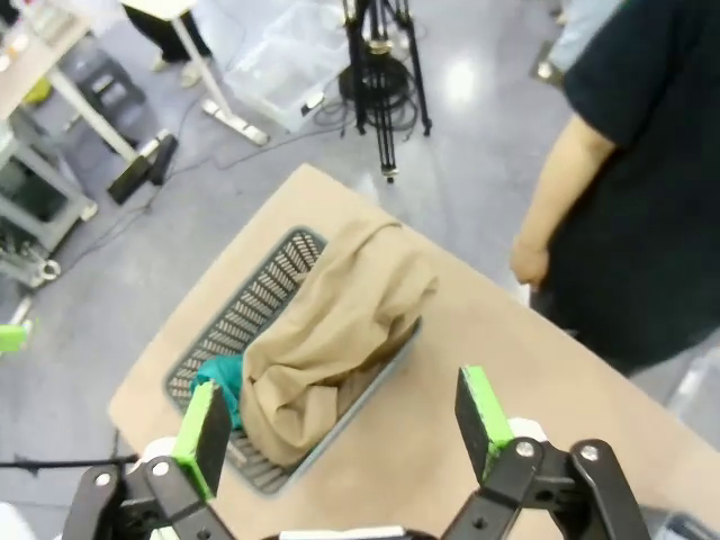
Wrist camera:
depth at point (170, 462) ... 9 centimetres
proximity winner point (30, 231) vs point (321, 350) ... Point (321, 350)
depth order point (196, 510) vs point (249, 188) - farther ... Point (249, 188)
